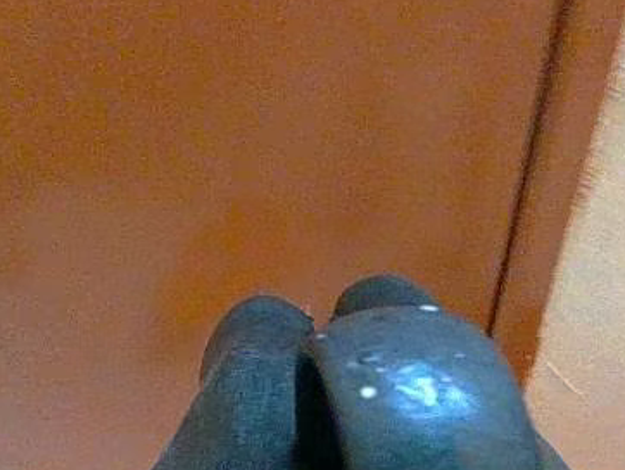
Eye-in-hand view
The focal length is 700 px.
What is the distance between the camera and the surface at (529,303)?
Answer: It's about 521 mm away.
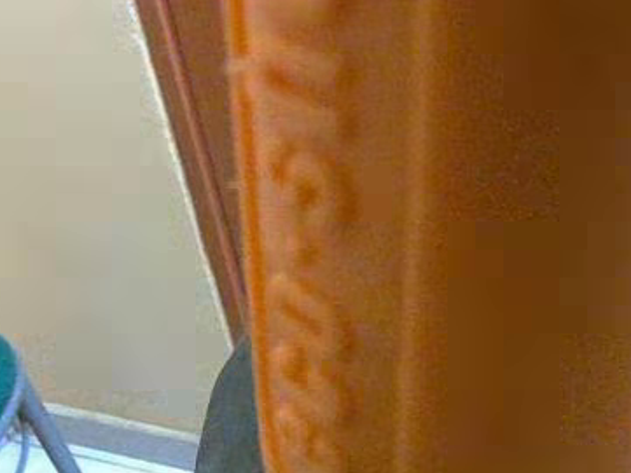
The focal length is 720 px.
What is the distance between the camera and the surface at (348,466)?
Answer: It's about 66 mm away.
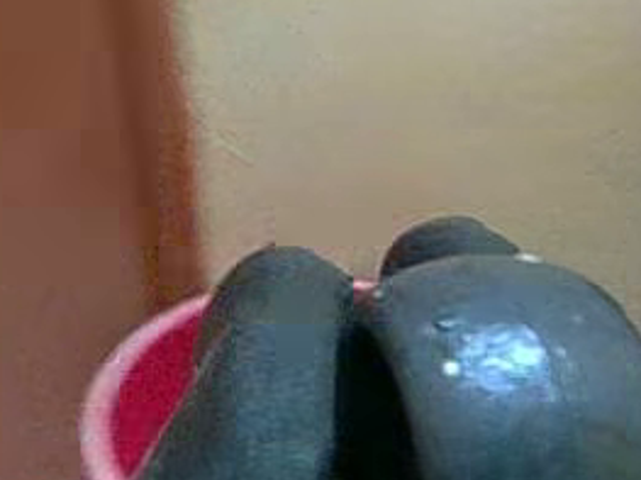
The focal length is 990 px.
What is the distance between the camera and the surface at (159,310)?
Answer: It's about 820 mm away.
